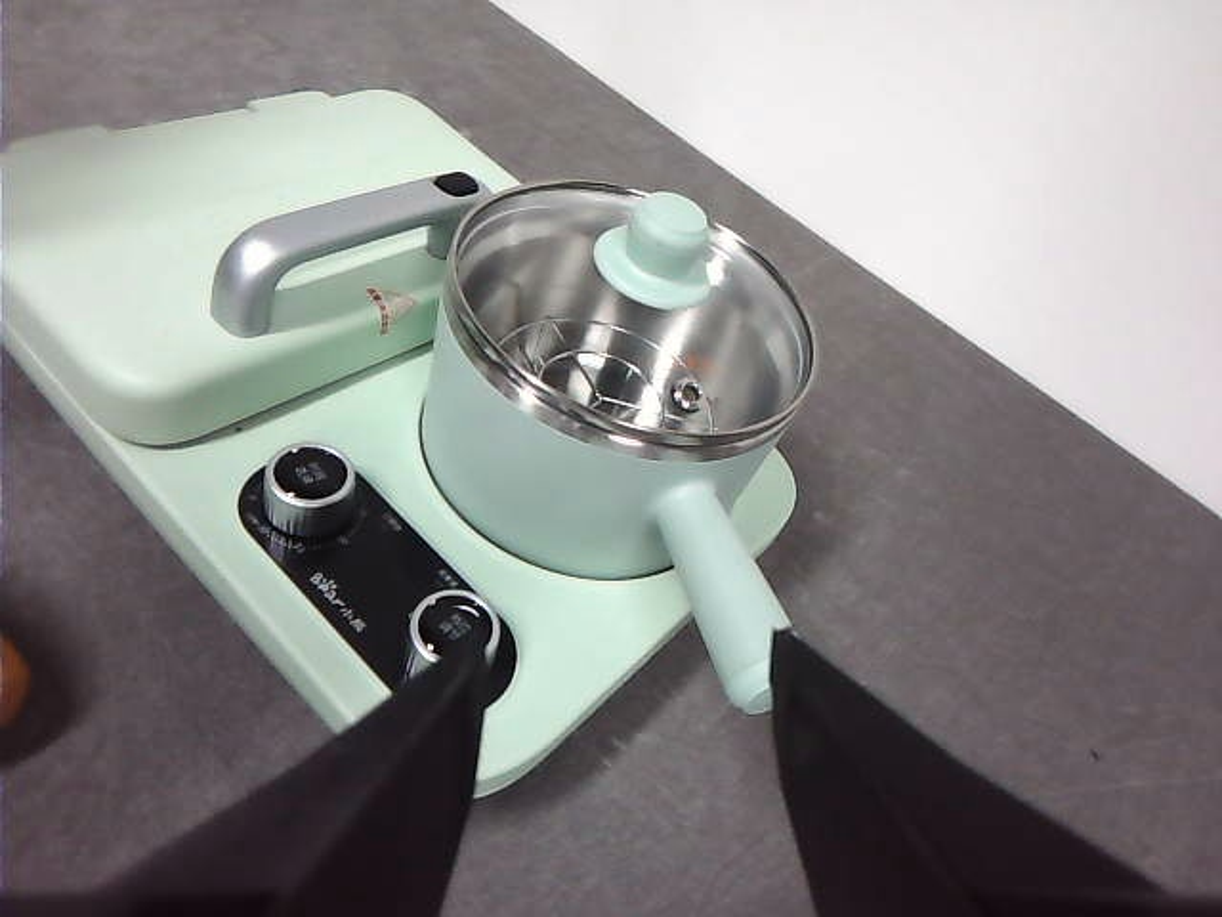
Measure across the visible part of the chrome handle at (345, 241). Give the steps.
Physical size: about 13.0 cm
Edge pixels: (213, 298), (480, 184)
Size in the image = sqrt((480 - 213)^2 + (298 - 184)^2) = 290 px
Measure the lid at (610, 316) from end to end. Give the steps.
Physical size: about 15.4 cm
Edge pixels: (447, 294), (814, 345)
Size in the image = sqrt((814 - 447)^2 + (345 - 294)^2) = 371 px
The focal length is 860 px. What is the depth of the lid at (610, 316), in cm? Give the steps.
Depth = focal length * physical size / size in the image = 860 * 15.4 / 371 = 35.7 cm
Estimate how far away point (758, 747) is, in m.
0.401
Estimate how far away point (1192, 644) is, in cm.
53.9
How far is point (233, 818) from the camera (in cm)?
7.6
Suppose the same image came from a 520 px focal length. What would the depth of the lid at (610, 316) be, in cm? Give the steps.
Depth = focal length * physical size / size in the image = 520 * 15.4 / 371 = 21.6 cm
